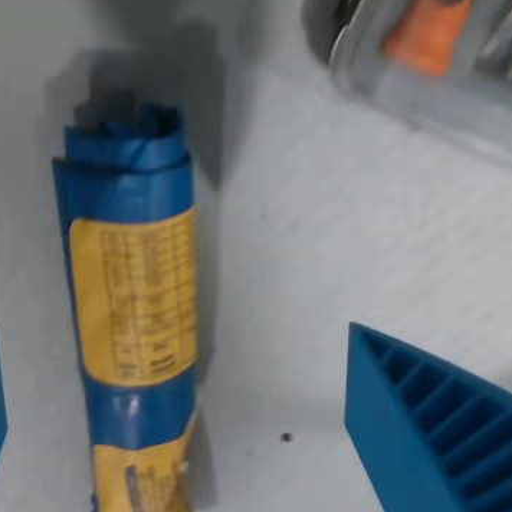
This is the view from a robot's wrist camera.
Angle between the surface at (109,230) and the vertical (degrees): 57 deg
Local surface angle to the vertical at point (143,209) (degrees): 89 deg
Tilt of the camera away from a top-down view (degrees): 22 deg
